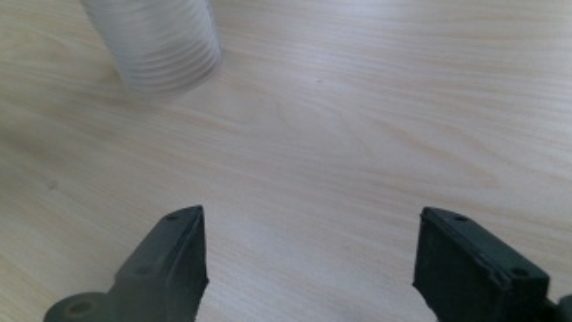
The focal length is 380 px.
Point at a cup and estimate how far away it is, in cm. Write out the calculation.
Pixel: (158, 32)
Opposite edges: (109, 48), (219, 48)
Size in pixels = 219 - 109 = 110 px
Actual size: about 6.6 cm
Distance from the camera = focal length * actual size / size in pixels = 380 * 6.6 / 110 = 22.8 cm
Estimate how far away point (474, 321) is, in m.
0.077
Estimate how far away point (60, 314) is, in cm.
6.2
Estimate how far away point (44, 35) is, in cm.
32.6
